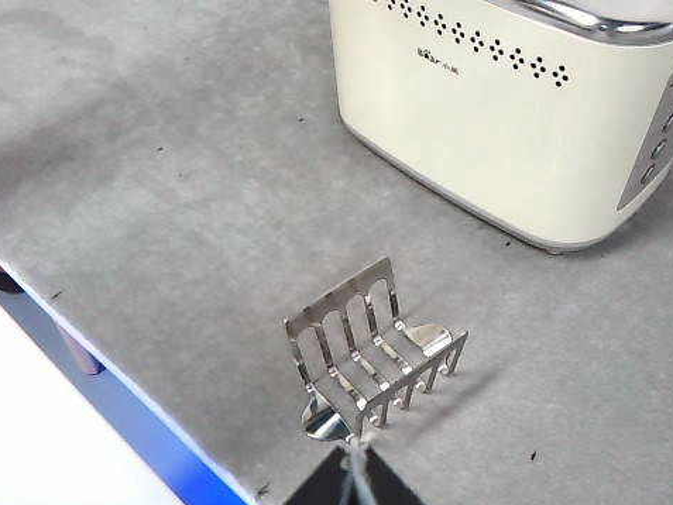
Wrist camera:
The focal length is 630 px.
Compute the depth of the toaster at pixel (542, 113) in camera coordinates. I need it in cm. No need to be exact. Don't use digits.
Thirty-six centimetres.
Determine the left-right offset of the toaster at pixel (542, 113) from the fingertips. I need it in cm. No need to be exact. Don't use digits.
Right by ten centimetres.
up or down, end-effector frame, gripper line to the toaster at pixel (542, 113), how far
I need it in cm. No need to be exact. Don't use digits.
Up by six centimetres.
